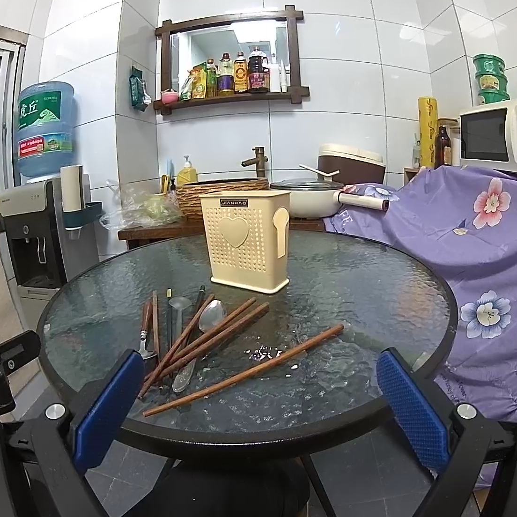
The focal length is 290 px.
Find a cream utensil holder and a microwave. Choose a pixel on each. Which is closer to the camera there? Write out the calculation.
Cream utensil holder: pixel (244, 223), depth ≈ 43.7 cm
Microwave: pixel (489, 132), depth ≈ 68.6 cm
Depths: 43.7 < 68.6
Closer: cream utensil holder
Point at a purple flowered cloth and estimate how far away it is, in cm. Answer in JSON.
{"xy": [497, 221], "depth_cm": 58.7}
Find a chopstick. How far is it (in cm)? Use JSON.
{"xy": [333, 331], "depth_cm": 33.6}
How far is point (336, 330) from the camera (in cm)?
33.9
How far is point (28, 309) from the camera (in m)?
0.951
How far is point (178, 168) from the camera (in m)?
1.404
